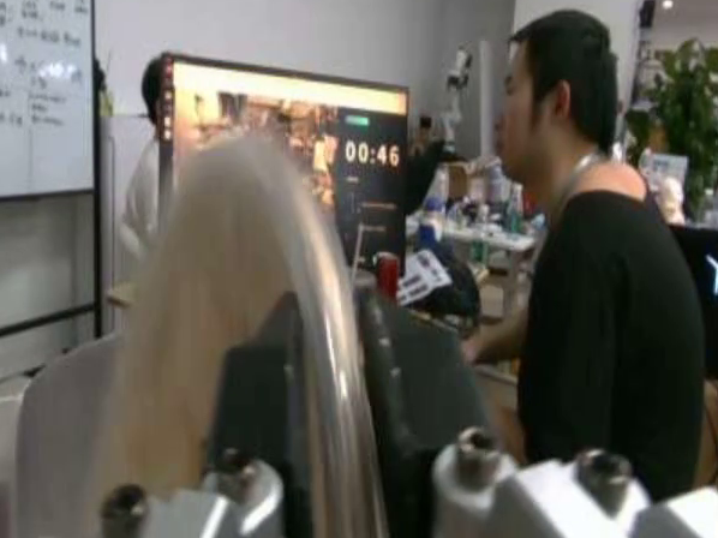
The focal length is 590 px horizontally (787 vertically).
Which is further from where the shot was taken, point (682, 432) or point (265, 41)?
point (265, 41)

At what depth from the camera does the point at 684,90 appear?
14.872 ft

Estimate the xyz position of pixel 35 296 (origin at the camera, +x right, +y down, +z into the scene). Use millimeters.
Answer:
(-1663, 104, 2818)

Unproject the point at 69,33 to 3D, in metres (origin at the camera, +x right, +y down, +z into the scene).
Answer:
(-1.338, -0.821, 2.564)

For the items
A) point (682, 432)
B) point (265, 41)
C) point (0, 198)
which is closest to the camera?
point (682, 432)

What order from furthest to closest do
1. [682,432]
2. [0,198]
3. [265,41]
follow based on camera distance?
[265,41], [0,198], [682,432]

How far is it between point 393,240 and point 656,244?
0.662 metres

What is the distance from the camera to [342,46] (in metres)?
4.837

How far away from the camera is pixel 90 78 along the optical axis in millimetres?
2708

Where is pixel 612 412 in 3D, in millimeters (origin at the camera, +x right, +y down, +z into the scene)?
(378, 163, 930)

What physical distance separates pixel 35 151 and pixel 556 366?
2414mm

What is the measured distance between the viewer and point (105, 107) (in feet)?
9.244

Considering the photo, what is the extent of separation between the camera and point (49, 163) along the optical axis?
256.7 cm

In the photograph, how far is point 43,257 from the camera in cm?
283.3

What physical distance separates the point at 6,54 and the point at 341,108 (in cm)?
173.8

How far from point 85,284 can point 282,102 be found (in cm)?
226.0

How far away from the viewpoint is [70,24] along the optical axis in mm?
2568

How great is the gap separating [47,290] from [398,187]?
2228 mm

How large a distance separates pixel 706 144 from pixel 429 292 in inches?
143.46

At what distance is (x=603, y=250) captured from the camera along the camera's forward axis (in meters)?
0.921

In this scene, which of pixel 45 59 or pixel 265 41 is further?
pixel 265 41

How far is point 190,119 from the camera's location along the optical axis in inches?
49.54
